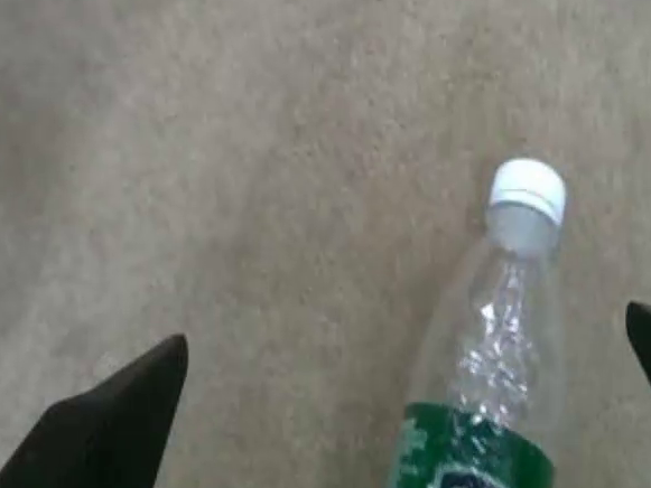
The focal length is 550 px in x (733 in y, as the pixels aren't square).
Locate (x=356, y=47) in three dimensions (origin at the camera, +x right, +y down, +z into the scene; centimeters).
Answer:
(1.7, -7.9, 29.8)

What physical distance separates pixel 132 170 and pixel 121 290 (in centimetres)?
4.9

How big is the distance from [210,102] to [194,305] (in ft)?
0.277

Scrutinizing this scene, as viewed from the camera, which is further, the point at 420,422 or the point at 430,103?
the point at 430,103

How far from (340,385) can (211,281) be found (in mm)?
76

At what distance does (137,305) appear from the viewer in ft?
0.918

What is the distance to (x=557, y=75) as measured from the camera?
0.276 m

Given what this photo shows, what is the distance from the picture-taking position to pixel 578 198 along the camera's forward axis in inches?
10.15

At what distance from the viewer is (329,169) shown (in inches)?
11.12

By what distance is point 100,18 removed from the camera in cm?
32.9

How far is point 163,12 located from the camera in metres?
0.324

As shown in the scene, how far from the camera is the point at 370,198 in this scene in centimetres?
27.5

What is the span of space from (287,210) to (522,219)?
0.379ft

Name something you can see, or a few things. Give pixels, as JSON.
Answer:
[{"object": "clear green-labelled bottle", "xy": [477, 457]}]

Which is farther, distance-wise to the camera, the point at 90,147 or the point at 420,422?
the point at 90,147

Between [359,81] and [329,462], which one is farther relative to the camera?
[359,81]

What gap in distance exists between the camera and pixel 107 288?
285 mm

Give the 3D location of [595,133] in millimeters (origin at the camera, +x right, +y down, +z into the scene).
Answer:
(134, -41, 265)
